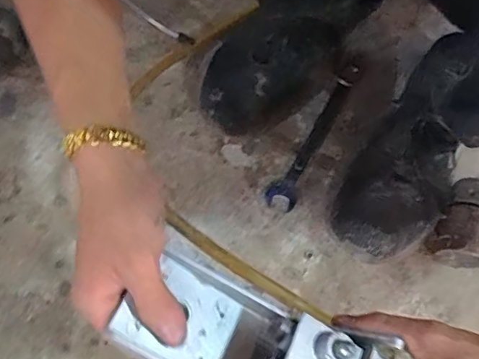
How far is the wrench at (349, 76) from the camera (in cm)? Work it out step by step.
Edges: (349, 64), (275, 210)
Actual size across the view ≈ 17.6 cm
Size in the image = √((349 - 275)² + (210 - 64)²) = 164 px
Focal length ≈ 510 px
Depth = focal length · actual size / size in the image = 510 · 17.6 / 164 = 54.7 cm
